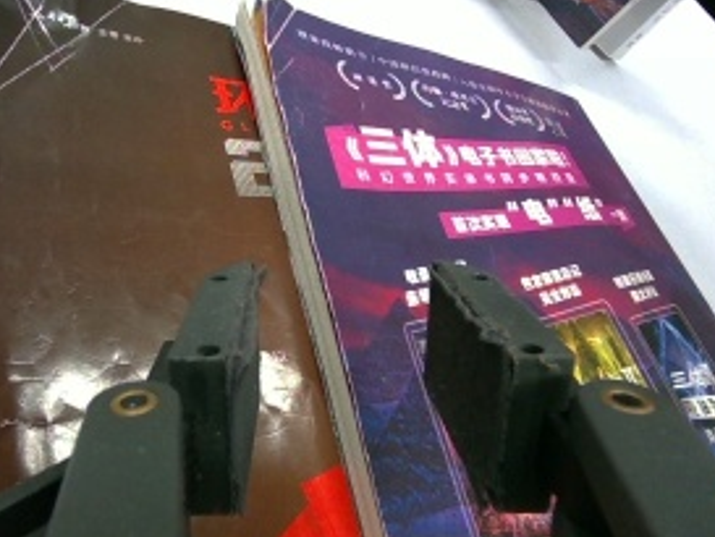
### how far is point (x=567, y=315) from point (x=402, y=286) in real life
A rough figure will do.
7 centimeters.

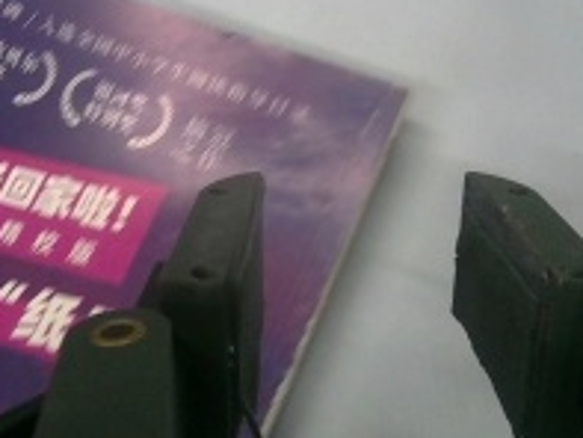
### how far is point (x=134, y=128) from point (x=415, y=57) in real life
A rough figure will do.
7 centimeters.

